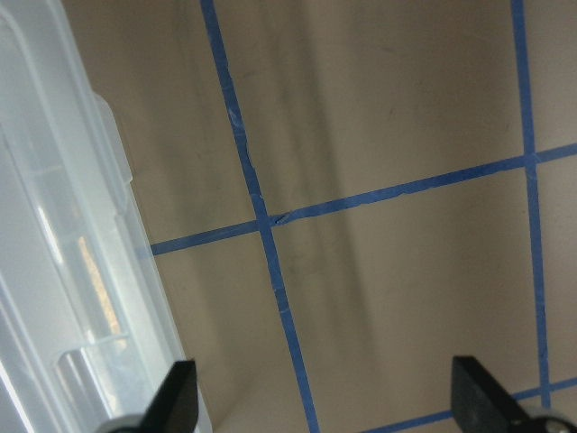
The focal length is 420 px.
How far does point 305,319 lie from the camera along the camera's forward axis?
0.384m

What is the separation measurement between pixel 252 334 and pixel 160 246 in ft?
0.376

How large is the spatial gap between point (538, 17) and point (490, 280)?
226mm

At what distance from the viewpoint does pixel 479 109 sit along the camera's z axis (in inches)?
13.70

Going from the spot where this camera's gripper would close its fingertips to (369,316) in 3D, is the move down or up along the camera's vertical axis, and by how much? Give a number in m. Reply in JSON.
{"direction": "down", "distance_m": 0.034}

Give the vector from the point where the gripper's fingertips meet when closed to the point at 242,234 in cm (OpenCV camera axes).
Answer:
(-5.2, -4.2, 19.9)

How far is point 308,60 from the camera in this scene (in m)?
0.328

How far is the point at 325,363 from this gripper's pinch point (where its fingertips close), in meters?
0.251

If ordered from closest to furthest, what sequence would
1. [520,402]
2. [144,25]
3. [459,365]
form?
[459,365]
[144,25]
[520,402]

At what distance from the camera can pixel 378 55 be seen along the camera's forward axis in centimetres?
33.1

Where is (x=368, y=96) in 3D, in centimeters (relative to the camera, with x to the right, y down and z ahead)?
(6.3, -9.7, 33.8)

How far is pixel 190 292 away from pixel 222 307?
3.1cm

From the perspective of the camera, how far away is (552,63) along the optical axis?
34.3 cm

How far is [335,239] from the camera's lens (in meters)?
0.367

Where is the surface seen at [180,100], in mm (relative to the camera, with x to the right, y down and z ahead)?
(-86, -91, 328)

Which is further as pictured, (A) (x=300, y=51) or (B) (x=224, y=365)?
(B) (x=224, y=365)

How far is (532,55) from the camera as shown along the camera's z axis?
13.39 inches

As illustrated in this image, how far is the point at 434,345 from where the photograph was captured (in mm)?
402

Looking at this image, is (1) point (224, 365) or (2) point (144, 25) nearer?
(2) point (144, 25)

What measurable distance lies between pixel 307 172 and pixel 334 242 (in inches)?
2.59

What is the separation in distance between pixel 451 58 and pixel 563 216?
0.178 m

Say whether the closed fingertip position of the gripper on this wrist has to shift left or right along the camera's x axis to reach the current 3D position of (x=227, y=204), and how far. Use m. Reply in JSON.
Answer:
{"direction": "left", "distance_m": 0.064}

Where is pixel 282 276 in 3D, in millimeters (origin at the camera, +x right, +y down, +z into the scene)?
(-7, 53, 371)

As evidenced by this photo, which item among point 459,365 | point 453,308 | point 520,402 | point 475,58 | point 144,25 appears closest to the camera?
point 459,365

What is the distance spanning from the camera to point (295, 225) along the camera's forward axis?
36.1 cm

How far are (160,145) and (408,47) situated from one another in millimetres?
212

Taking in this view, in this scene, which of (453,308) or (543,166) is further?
(453,308)
